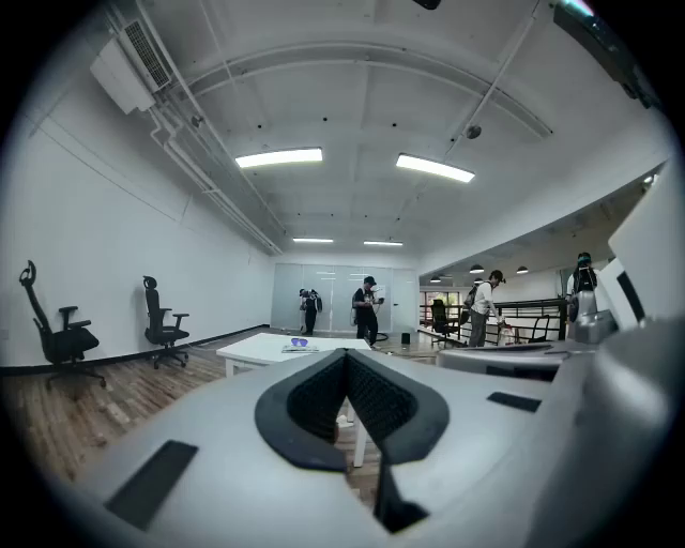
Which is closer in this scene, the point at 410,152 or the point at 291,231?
the point at 410,152

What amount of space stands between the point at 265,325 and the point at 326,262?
299.3 cm

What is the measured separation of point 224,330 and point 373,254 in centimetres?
500.7

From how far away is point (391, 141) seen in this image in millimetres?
2182

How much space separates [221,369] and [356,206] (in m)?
4.514

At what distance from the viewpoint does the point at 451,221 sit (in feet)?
12.525

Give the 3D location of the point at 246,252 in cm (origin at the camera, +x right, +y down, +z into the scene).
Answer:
(-261.9, -56.2, 401.6)

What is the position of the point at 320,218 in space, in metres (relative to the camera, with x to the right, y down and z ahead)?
(-0.691, -1.665, 4.832)

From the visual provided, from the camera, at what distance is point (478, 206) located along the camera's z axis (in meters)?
2.785

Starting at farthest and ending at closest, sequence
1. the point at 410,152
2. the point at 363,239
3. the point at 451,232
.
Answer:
1. the point at 363,239
2. the point at 451,232
3. the point at 410,152

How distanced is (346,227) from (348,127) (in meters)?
3.405

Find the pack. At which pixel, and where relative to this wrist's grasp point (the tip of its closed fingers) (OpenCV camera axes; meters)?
(300, 346), offset (-0.266, 0.393, 0.802)

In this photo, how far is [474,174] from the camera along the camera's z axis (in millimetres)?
1652

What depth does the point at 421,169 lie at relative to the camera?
1773 millimetres

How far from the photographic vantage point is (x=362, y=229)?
543.4 centimetres

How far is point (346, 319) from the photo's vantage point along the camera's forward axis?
17.183 ft

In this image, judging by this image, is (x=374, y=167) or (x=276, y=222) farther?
(x=276, y=222)

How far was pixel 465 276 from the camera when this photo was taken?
18.259 ft
